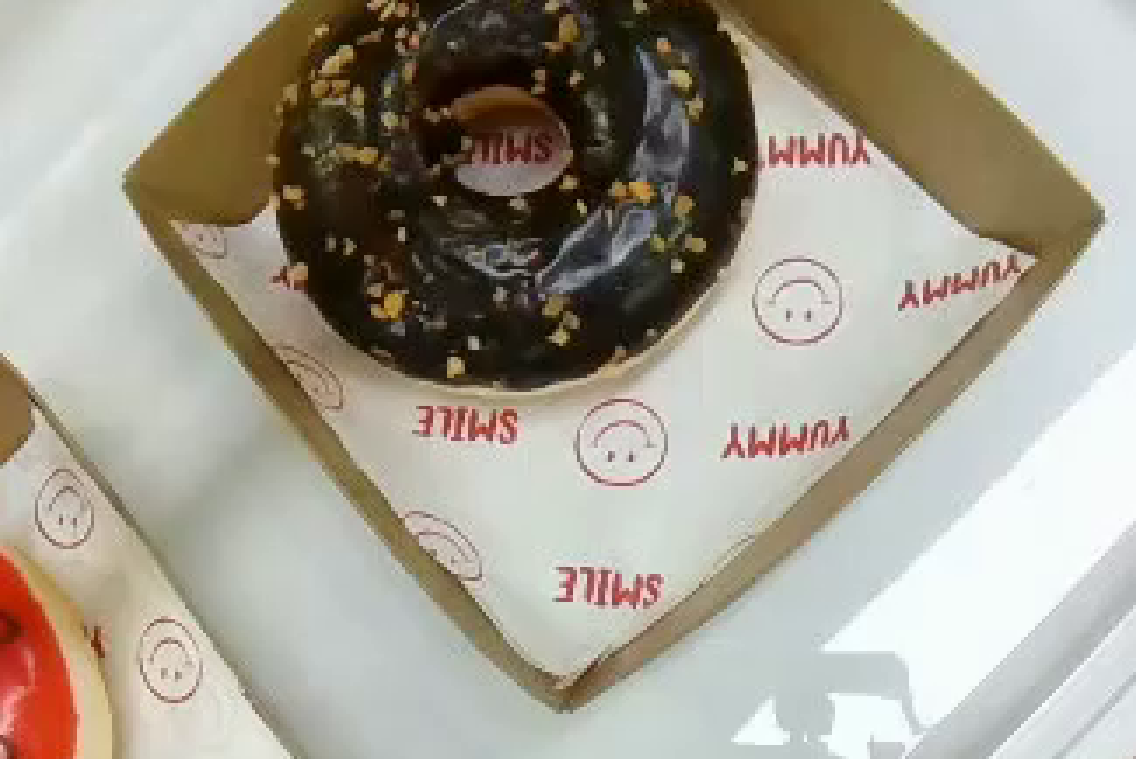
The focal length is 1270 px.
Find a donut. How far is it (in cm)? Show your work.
Location: (456, 285)
Endpoints: (270, 159), (756, 159)
Apparent size = 756 − 270 = 486 px
True size ≈ 9.2 cm
Depth = focal length × true size / apparent size = 1270 × 9.2 / 486 = 24.0 cm
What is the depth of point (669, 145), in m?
0.220
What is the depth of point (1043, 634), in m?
0.218
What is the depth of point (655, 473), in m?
0.239
